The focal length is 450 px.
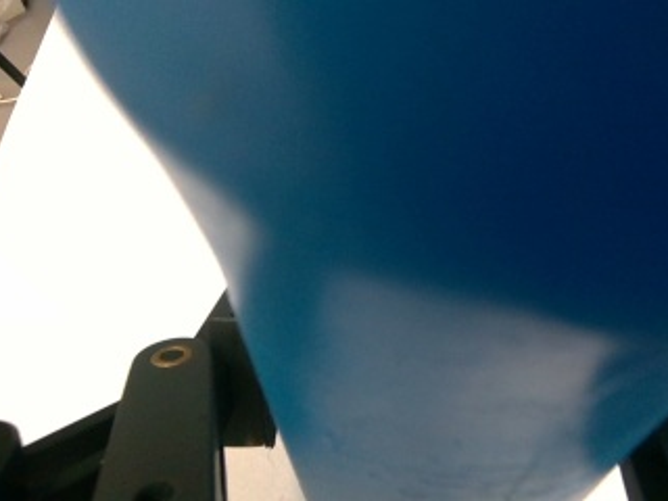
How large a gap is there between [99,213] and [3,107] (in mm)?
1649

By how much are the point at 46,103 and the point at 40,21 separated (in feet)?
6.578

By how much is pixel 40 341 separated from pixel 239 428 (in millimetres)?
144

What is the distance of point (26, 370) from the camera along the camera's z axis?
0.179 m

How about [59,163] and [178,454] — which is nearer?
[178,454]

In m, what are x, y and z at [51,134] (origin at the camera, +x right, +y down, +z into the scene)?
(-0.167, -0.069, 0.275)

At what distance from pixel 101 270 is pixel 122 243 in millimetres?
16

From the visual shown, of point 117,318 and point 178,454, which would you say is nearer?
point 178,454

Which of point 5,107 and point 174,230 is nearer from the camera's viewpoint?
point 174,230

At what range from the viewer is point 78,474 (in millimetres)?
66

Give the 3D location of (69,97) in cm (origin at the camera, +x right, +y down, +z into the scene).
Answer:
(-17.0, -9.9, 29.9)

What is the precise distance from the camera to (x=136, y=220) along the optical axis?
0.744 ft

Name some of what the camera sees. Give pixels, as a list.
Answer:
- blue bottle [499,209]

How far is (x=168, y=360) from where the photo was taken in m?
0.078

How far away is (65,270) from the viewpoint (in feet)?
0.688

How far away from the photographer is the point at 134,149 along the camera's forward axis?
0.262 meters

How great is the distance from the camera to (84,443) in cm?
6.9

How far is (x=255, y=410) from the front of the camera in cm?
8.3
